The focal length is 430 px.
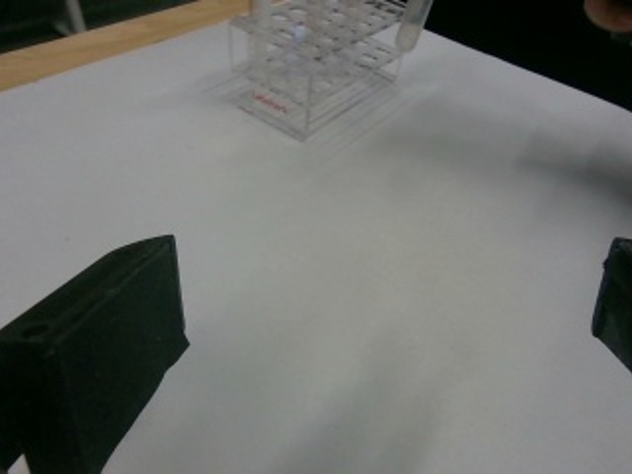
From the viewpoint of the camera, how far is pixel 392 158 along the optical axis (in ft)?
1.15

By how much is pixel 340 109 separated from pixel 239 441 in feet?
0.96

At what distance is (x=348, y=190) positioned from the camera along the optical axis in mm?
318

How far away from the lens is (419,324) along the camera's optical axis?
244 millimetres

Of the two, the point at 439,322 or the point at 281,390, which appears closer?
the point at 281,390

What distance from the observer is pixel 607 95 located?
19.72 inches

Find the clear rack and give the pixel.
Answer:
[316, 74]

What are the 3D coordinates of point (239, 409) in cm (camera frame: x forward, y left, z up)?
(20.4, 3.5, -8.1)

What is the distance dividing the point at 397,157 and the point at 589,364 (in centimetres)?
20.3

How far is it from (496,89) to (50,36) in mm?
1776

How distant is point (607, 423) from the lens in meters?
0.21

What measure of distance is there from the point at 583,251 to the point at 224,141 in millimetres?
282

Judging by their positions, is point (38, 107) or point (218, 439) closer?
point (218, 439)

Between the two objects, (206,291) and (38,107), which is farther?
(38,107)

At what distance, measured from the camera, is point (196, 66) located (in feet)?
1.36

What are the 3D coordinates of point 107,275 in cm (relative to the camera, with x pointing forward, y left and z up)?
(7.4, 3.4, -0.6)

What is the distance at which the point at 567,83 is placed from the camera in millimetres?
544

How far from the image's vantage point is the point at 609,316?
3.03 inches
